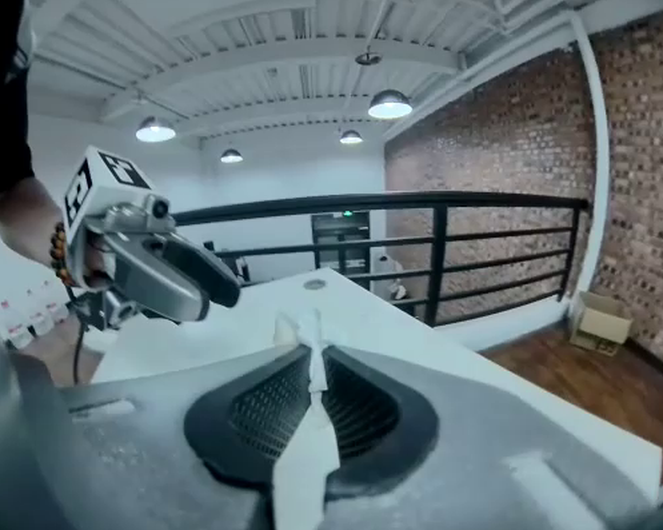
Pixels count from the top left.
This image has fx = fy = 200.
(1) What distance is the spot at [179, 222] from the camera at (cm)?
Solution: Looks like 80.0 centimeters.
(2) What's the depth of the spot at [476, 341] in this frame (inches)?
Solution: Somewhere near 45.0 inches.
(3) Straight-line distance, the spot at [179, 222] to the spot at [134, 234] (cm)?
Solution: 89.1 centimeters
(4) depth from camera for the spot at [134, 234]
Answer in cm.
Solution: Its depth is about 12.6 centimeters.
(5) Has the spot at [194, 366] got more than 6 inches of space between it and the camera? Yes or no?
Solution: Yes
